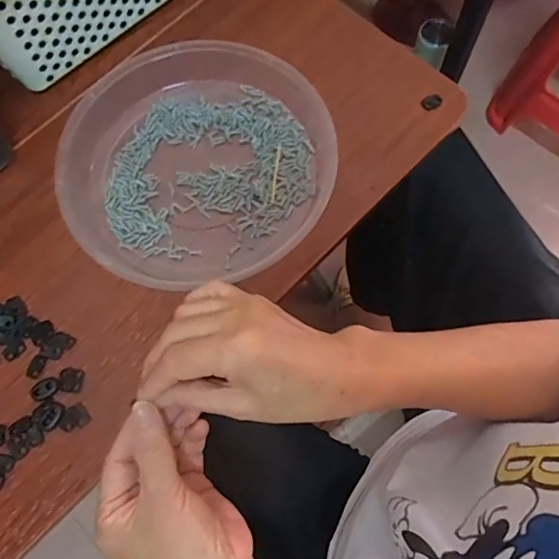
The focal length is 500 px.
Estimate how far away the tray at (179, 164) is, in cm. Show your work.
Endpoints: (55, 164), (338, 164)
True size ≈ 25.0 cm
Size in pixels = 338 - 55 = 283 px
Depth = focal length × true size / size in pixels = 500 × 25.0 / 283 = 44.2 cm
